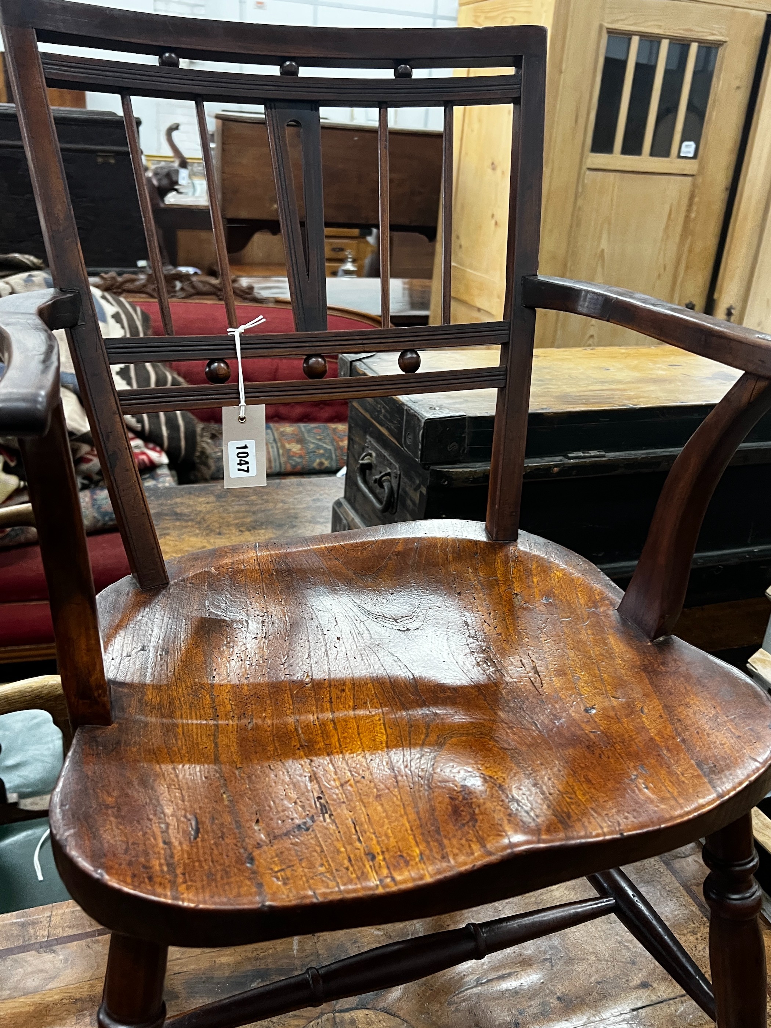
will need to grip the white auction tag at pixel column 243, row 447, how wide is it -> Somewhere near 3.4 cm.
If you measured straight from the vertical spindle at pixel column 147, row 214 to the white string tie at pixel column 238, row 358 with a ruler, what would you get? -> The distance is about 13.1 cm.
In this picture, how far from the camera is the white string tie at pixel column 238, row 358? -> Roughly 90.1 cm.
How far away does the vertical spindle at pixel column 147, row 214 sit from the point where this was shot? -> I'd estimate 88.8 cm.
